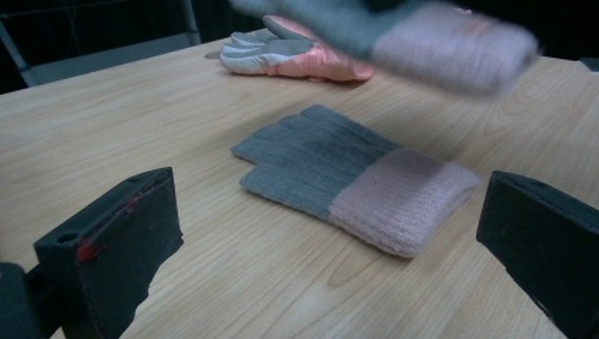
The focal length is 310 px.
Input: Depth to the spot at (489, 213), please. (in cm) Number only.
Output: 8.6
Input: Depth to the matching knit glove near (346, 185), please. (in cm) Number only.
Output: 18.4
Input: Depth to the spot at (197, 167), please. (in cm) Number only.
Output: 23.0
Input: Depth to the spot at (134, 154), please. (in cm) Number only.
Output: 25.0
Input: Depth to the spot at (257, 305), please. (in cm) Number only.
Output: 13.9
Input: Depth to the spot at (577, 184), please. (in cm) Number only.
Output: 19.1
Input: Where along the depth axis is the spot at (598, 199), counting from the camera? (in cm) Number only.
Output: 17.9
